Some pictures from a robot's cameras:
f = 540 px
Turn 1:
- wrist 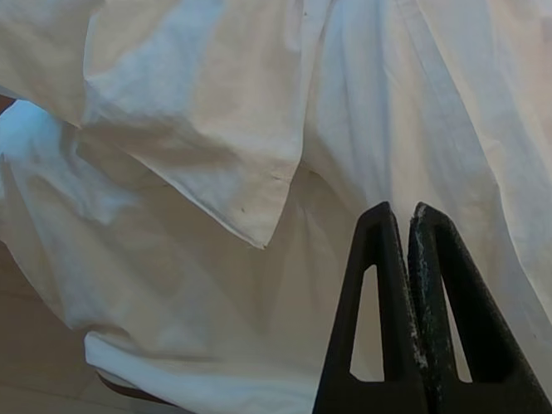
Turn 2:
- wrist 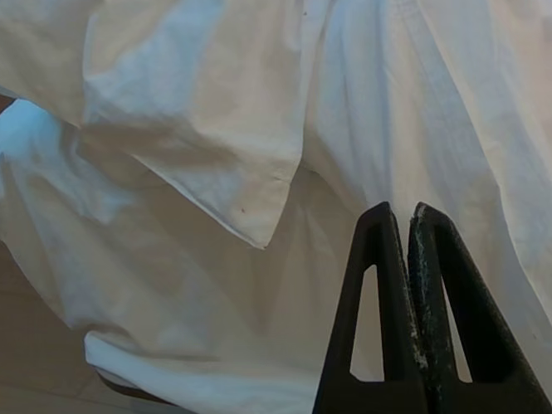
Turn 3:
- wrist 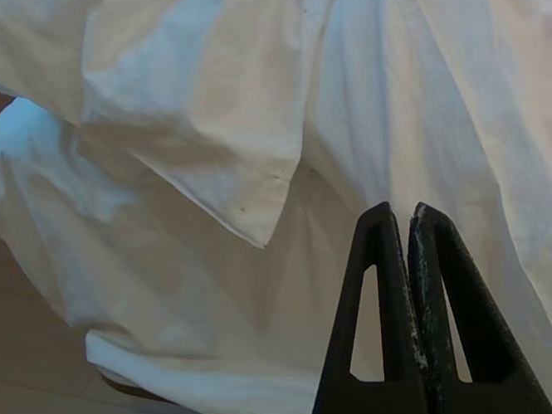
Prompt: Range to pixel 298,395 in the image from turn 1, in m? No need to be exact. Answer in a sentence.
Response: Pixel 298,395 in the image from turn 1 sits about 0.50 m away.

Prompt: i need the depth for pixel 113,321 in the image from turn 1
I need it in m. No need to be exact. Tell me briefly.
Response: About 0.55 m from the camera.

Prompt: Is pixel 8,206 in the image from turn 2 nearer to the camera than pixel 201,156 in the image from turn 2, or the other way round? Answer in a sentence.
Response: Pretty sure it's pixel 201,156 in the image from turn 2.

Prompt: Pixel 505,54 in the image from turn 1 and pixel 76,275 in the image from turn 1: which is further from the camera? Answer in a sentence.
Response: Pixel 76,275 in the image from turn 1, it's more distant.

